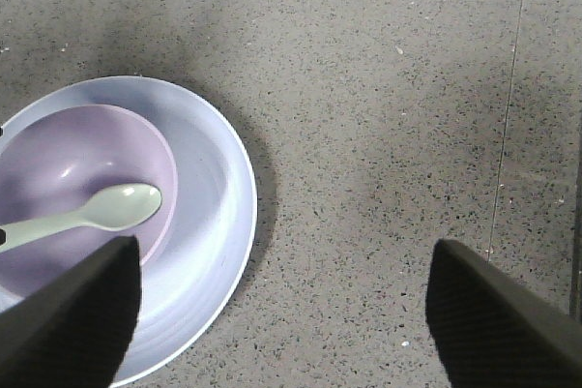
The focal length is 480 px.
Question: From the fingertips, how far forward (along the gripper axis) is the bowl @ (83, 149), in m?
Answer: 0.233 m.

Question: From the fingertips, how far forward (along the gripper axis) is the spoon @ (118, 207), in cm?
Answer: 20.2 cm.

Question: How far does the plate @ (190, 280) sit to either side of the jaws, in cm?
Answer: Left by 6.5 cm.

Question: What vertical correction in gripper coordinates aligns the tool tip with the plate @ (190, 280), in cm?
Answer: Down by 13.0 cm.

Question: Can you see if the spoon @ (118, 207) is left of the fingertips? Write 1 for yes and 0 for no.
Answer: 1

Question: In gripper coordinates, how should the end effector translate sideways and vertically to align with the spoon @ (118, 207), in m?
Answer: Left by 0.118 m, down by 0.089 m.

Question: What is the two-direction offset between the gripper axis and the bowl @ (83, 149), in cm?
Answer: Left by 14.9 cm, down by 5.7 cm.

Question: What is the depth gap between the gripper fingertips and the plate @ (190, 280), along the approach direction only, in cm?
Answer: 17.4 cm.

